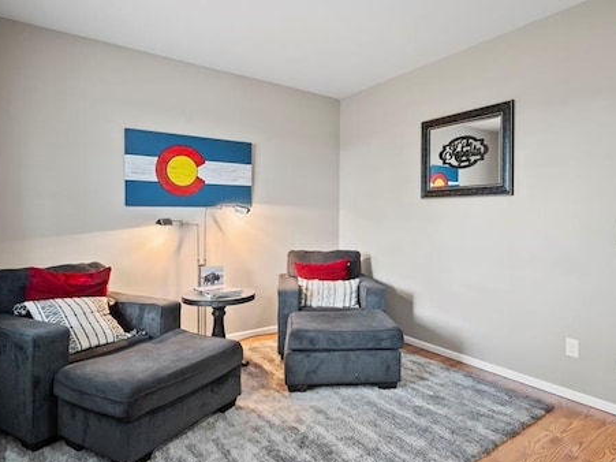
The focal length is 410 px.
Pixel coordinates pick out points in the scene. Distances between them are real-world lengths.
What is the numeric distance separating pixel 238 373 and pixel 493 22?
2861mm

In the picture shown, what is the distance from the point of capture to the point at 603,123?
7.91 feet

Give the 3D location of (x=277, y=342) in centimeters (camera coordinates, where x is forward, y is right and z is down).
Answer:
(350, -25, 95)

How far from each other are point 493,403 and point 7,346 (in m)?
2.72

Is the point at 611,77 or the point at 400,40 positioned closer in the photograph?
the point at 611,77

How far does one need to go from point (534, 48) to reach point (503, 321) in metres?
1.94

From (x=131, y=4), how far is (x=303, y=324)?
2.34 metres

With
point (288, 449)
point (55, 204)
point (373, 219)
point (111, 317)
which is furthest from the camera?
point (373, 219)

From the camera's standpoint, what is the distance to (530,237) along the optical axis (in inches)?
110

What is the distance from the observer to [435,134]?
349 cm

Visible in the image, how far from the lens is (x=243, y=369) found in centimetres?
314

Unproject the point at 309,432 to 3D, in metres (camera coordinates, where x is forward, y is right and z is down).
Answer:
(2.21, 0.01, 1.09)

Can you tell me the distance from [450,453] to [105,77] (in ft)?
11.3

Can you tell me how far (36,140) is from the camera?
3026 millimetres

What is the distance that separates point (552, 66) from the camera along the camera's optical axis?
2.66 m

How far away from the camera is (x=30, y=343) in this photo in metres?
2.01

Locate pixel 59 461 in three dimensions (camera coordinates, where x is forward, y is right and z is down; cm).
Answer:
(197, -116, 108)

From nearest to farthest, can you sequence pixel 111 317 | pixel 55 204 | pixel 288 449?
pixel 288 449
pixel 111 317
pixel 55 204

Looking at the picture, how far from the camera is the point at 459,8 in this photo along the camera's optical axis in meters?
2.62

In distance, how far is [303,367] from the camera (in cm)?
270

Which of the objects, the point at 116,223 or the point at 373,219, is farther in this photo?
the point at 373,219

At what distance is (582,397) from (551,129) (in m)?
1.75
